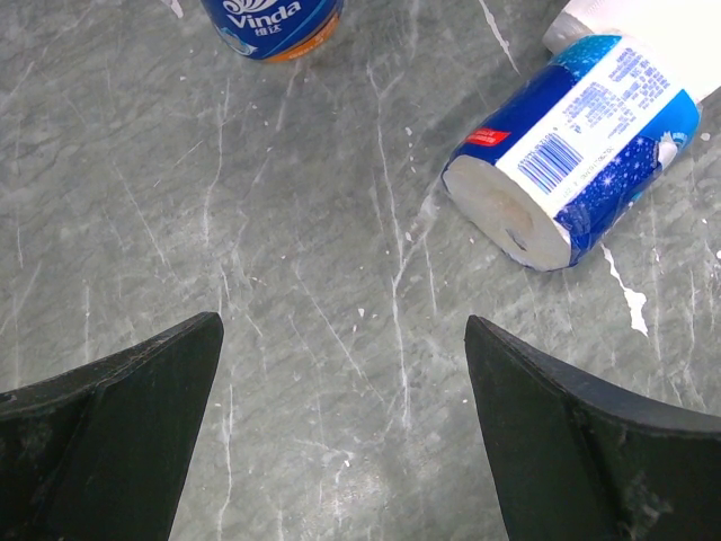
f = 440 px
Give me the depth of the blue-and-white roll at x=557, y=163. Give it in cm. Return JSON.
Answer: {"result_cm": 23.7}
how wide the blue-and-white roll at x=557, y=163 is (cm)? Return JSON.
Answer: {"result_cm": 9.2}
